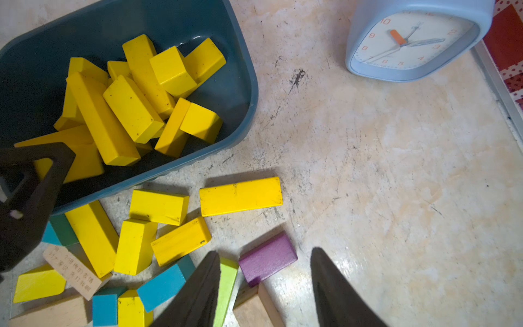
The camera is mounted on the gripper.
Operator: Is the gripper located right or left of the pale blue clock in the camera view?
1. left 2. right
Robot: 1
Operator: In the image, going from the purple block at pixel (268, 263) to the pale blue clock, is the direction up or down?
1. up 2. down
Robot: 1
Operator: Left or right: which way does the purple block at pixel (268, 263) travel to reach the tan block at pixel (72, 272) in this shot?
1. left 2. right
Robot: 1
